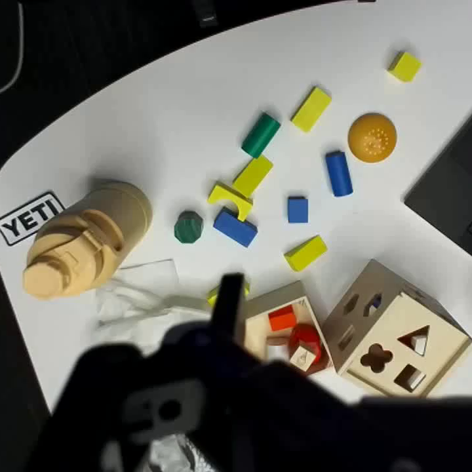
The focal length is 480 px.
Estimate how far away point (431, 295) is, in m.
0.792
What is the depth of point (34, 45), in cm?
137.6
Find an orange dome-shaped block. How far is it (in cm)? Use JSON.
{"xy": [371, 130], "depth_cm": 69.3}
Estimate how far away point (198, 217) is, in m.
0.718
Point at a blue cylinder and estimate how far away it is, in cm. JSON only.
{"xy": [335, 158], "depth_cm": 68.8}
